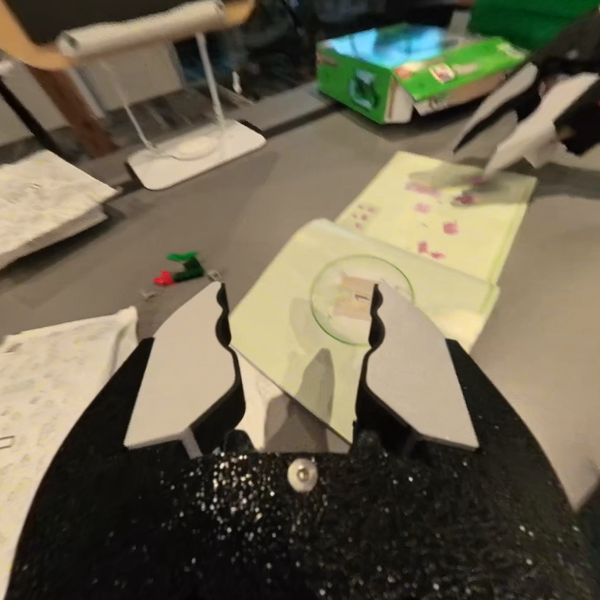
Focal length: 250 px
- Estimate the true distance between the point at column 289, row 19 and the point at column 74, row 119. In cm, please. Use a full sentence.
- The actual distance between the point at column 289, row 19 and the point at column 74, row 119 is close to 238.9 centimetres.
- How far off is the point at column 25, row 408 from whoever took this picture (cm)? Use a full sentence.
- The point at column 25, row 408 is at a depth of 18.8 centimetres.
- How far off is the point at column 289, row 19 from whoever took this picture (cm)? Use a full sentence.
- The point at column 289, row 19 is at a depth of 263.7 centimetres.
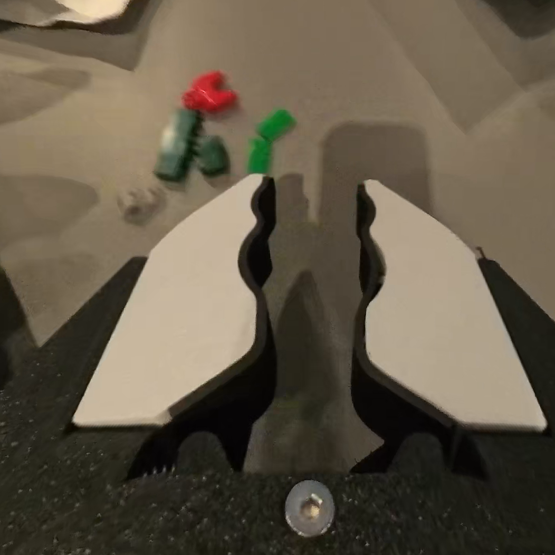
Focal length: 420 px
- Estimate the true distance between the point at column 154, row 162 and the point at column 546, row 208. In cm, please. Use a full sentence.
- The actual distance between the point at column 154, row 162 and the point at column 546, row 208 is close to 17.5 centimetres.
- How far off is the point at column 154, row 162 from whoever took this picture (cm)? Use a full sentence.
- The point at column 154, row 162 is at a depth of 18.5 centimetres.
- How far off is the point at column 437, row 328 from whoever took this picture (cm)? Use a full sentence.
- The point at column 437, row 328 is at a depth of 7.7 centimetres.
